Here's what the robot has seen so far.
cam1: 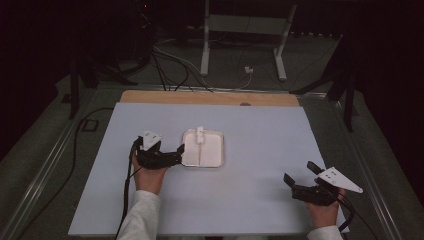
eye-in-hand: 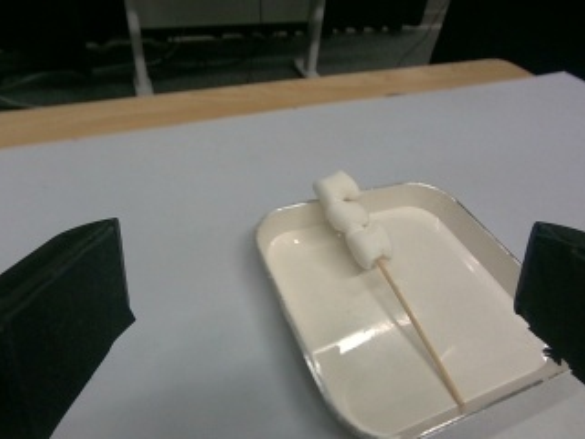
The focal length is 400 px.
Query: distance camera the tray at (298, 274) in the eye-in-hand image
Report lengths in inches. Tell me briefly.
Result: Approximately 9.4 in.
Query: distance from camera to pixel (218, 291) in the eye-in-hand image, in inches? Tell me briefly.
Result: I'd say 9.0 in.
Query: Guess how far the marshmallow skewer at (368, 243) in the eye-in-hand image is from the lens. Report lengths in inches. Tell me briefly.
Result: 9.4 in from the camera.
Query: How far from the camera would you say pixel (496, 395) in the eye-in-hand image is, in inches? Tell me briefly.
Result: The camera is 7.6 in from pixel (496, 395) in the eye-in-hand image.
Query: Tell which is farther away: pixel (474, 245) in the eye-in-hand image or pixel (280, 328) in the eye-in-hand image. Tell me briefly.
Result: Pixel (474, 245) in the eye-in-hand image is the farther one.
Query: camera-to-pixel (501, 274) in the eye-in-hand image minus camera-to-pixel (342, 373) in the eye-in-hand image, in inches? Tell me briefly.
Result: It's 2.1 in farther away.
